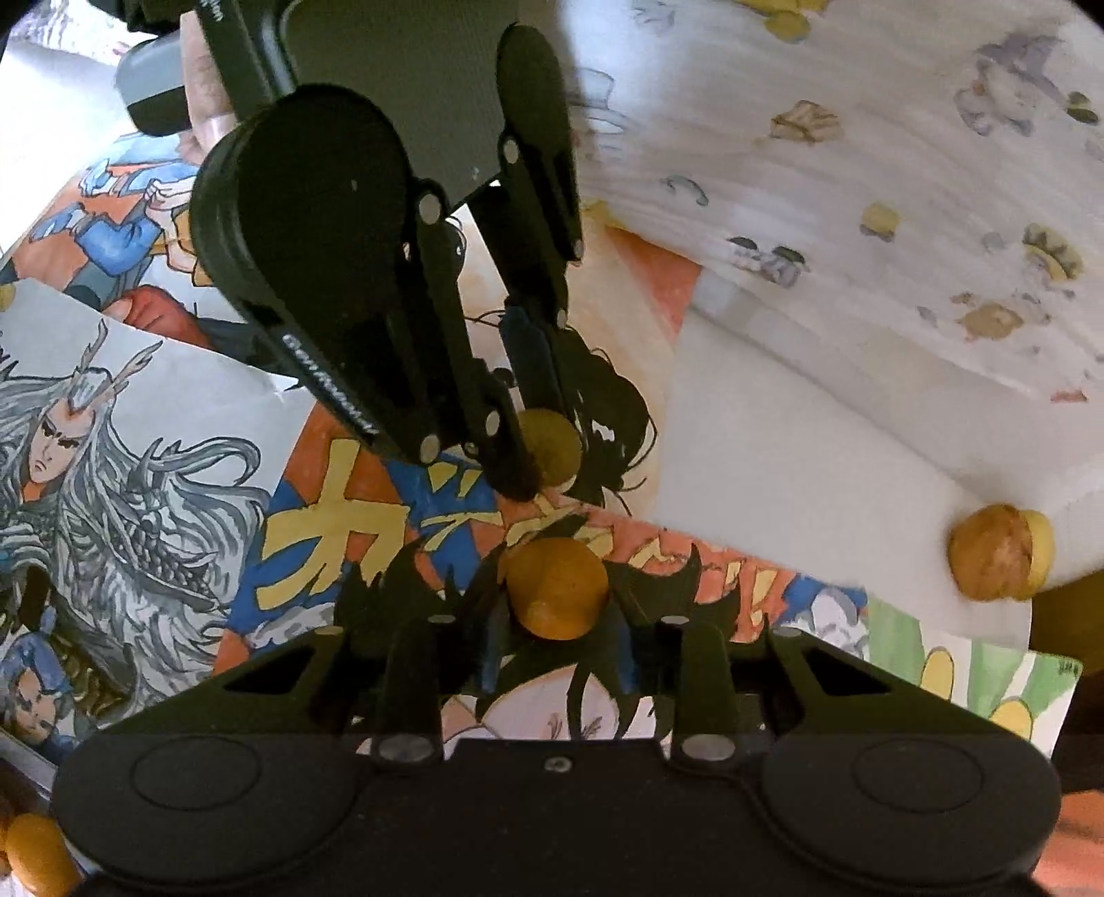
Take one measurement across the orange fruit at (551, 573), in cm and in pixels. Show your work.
Physical span: about 3.3 cm
Opposite edges: (534, 538), (582, 636)
Span in the image = sqrt((582 - 534)^2 + (636 - 538)^2) = 109 px
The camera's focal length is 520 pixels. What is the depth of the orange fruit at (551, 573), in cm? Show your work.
Distance = focal length * physical span / span in the image = 520 * 3.3 / 109 = 15.7 cm
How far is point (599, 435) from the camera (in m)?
0.212
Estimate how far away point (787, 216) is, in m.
0.177
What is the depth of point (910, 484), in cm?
27.3
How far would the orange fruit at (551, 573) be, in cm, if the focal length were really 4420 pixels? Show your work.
Distance = focal length * physical span / span in the image = 4420 * 3.3 / 109 = 133.8 cm
